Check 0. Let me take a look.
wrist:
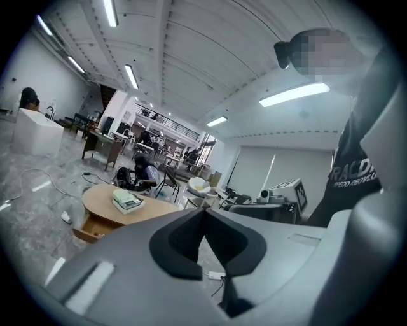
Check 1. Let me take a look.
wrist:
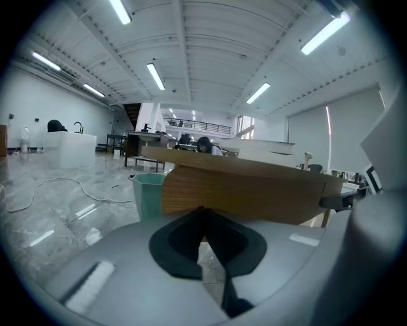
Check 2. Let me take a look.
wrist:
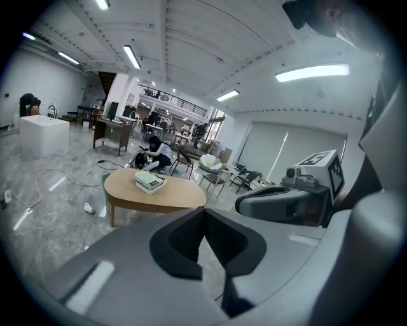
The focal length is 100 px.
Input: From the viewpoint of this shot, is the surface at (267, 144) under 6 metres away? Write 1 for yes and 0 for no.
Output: 1
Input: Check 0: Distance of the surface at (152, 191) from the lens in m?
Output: It's about 2.1 metres away.
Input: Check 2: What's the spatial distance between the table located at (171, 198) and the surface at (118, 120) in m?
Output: 4.6 metres or so.
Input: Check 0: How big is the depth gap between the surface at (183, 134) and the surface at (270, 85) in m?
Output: I'd say 4.4 metres.
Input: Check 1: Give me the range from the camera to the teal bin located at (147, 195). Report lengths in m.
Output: 0.4 metres or so.
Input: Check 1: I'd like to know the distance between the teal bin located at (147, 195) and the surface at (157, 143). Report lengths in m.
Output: They're about 1.7 metres apart.
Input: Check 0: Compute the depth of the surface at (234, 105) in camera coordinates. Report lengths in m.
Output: Looks like 2.5 metres.
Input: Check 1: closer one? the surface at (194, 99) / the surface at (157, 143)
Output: The surface at (157, 143) is closest.
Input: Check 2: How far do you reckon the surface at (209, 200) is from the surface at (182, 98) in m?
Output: approx 5.7 metres
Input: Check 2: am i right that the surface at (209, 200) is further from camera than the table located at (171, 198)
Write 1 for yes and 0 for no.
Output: 1
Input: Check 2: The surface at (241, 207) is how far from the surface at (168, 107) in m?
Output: Straight line: 6.3 metres.
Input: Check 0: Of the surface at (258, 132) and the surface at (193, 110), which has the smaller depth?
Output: The surface at (258, 132).
